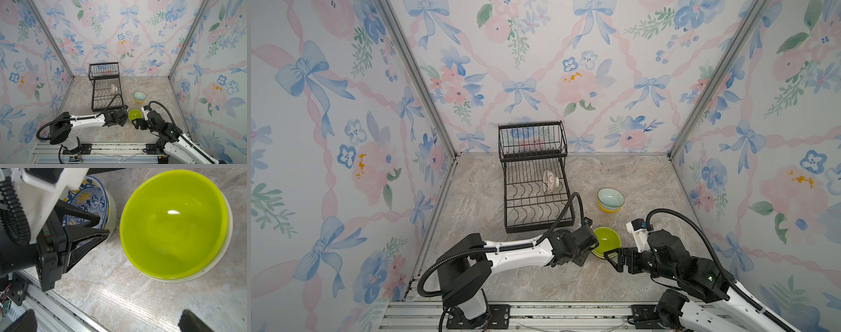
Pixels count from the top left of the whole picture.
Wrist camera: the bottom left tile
Q1. Determine the lateral and vertical displacement of the end effector required to align it with the lime green bowl at 172,225 in the tool frame.
A1. 3.3 in right / 0.1 in up

Q2. Along the approach axis, how far is the lime green bowl at 172,225 ahead of the jaws?
A2. around 5.0 in

Q3. Tell me the gap between the fingertips and the white bowl at 228,237.
A3. around 5.0 in

